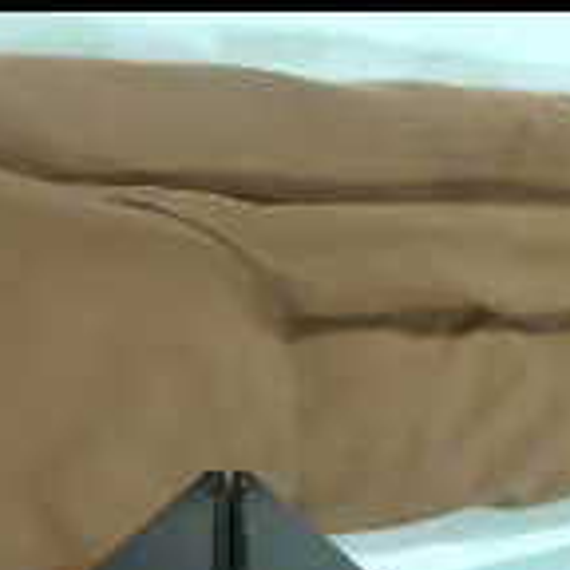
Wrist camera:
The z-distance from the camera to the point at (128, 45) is 0.312 metres.
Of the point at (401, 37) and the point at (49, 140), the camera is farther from the point at (401, 37).
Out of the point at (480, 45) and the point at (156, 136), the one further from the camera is the point at (480, 45).
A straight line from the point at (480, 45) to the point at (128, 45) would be 0.138 metres long.
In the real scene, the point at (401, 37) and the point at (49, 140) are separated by 0.137 metres, point to point.
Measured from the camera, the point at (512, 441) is 0.362 metres away.
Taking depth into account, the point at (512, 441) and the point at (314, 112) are 0.144 metres apart.
